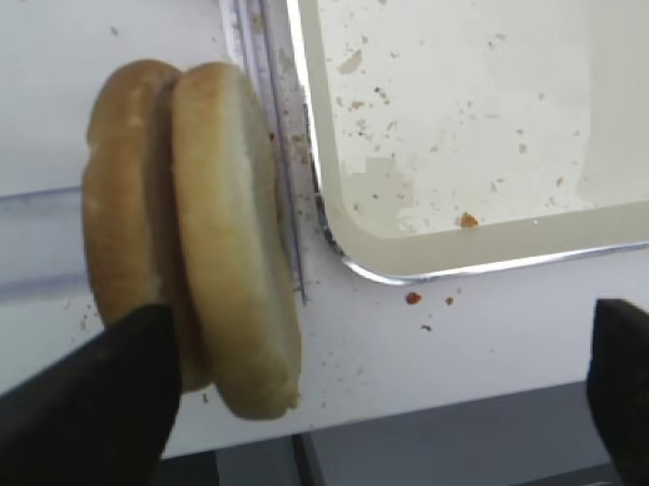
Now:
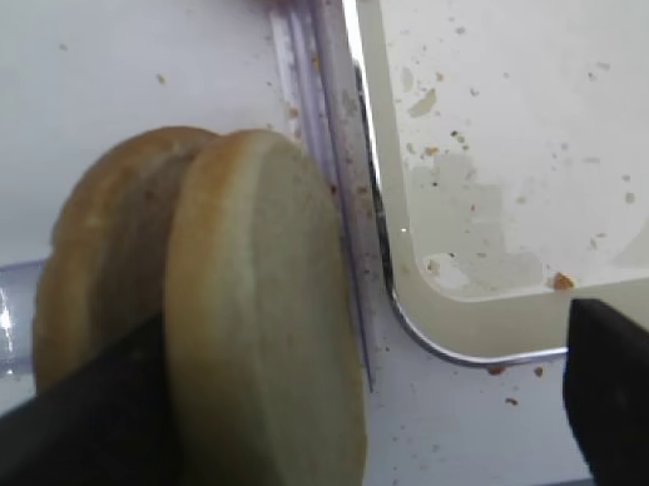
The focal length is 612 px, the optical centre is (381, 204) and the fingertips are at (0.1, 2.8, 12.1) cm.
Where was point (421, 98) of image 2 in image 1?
[349, 57]
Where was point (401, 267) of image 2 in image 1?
[331, 205]
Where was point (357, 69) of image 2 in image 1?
[294, 30]
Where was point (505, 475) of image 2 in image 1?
[422, 394]
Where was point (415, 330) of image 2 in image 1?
[344, 255]
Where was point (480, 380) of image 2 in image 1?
[399, 309]
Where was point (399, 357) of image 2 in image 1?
[327, 290]
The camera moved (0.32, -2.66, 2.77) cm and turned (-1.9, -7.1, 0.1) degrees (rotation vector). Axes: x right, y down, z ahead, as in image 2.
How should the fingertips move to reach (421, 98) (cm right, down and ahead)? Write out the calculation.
In image 1: (349, 57)
Lens distortion: small
Without the rotation = (349, 57) rotated by (1.9, 7.1, -0.1) degrees = (425, 35)
Parallax in y = 35 - 98 = -63 px
Pixels from centre = 35 - 204 = -169 px
Depth = (focal length × move down - pixels from centre × move ahead) / parallax = (612 × (-2.66) - (-169) × 2.77) / (-63) = (-1627.92 - (-468.13)) / (-63) = -1159.79 / (-63) = 18.4 cm
Right of the camera = (x - centre x) × depth / focal length = (421 - 381) × 18.4 / 612 = 1.2 cm
Down from the camera = (y - centre y) × depth / focal length = (98 - 204) × 18.4 / 612 = -3.2 cm
Offset = (right, down, depth) - fingertips = (1.2, -3.2, 18.4) - (0.1, 2.8, 12.1) = (1.1, -6.0, 6.3) cm
Is that point where the fingertips would close? no
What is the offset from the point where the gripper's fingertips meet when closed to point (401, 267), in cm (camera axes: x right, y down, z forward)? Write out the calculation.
In image 1: (331, 205)
Lens distortion: small
Without the rotation = (331, 205) rotated by (1.9, 7.1, -0.1) degrees = (407, 185)
Parallax in y = 185 - 267 = -82 px
Pixels from centre = 185 - 204 = -19 px
Depth = (focal length × move down - pixels from centre × move ahead) / parallax = (612 × (-2.66) - (-19) × 2.77) / (-82) = (-1627.92 - (-52.63)) / (-82) = -1575.29 / (-82) = 19.2 cm
Right of the camera = (x - centre x) × depth / focal length = (401 - 381) × 19.2 / 612 = 0.6 cm
Down from the camera = (y - centre y) × depth / focal length = (267 - 204) × 19.2 / 612 = 2.0 cm
Offset = (right, down, depth) - fingertips = (0.6, 2.0, 19.2) - (0.1, 2.8, 12.1) = (0.5, -0.8, 7.1) cm
Is that point where the fingertips would close? no
